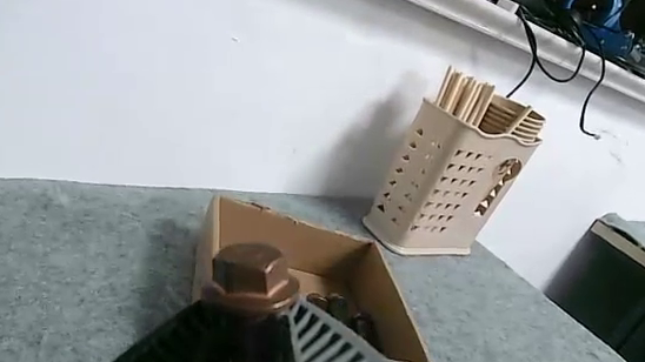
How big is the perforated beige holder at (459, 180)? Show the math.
True size ≈ 15.5 cm
Edges: (412, 254), (478, 128)
Apparent size = √((478 - 412)² + (254 - 128)²) = 142 px
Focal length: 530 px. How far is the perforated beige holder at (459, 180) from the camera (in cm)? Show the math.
Depth = focal length × true size / apparent size = 530 × 15.5 / 142 = 57.9 cm
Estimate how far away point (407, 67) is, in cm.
59.2
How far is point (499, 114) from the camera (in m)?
0.576
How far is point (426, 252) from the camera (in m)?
0.609
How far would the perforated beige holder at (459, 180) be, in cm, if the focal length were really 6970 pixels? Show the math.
Depth = focal length × true size / apparent size = 6970 × 15.5 / 142 = 760.8 cm
